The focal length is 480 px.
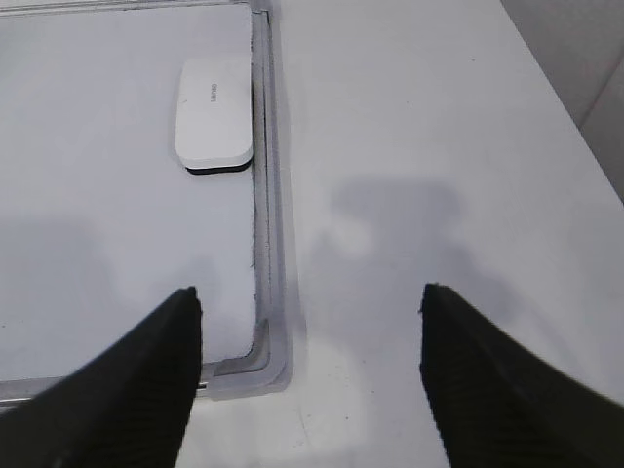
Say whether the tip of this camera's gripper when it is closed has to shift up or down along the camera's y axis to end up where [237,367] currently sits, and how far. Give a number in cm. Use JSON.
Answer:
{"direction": "down", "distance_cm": 6.6}

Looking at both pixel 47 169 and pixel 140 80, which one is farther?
pixel 140 80

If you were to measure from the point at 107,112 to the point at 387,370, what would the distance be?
0.335 m

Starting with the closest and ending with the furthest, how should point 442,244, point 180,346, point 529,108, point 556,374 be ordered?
point 556,374, point 180,346, point 442,244, point 529,108

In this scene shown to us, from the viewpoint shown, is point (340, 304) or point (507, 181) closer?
point (340, 304)

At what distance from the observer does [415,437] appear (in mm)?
281

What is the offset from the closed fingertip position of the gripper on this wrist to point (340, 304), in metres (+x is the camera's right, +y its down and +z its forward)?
(0.019, 0.036, 0.210)

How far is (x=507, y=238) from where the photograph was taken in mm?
362

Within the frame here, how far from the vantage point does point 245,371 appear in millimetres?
287

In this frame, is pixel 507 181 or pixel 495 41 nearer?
pixel 507 181

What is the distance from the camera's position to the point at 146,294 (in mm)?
330

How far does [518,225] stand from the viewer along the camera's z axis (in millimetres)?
369

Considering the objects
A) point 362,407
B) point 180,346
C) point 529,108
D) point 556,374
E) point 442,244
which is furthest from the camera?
point 529,108

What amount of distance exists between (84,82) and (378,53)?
296 mm

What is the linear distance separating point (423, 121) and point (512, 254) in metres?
0.151

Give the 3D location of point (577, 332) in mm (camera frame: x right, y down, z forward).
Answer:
(173, 77, 317)

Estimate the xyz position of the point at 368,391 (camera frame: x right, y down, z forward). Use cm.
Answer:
(3.3, 10.8, 29.6)

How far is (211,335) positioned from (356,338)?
9.5 cm

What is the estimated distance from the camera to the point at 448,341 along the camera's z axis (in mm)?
100

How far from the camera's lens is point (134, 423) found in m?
0.078

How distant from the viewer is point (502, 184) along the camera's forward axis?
0.394 meters

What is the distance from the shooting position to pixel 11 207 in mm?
377

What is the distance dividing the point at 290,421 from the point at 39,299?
189 mm

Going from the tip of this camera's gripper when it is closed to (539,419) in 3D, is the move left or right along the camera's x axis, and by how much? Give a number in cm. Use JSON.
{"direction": "right", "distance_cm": 3.2}

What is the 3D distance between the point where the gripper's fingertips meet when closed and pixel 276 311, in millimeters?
199

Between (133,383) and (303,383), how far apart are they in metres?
0.236

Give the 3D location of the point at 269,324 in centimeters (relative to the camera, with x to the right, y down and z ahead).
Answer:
(-2.9, 6.9, 30.7)
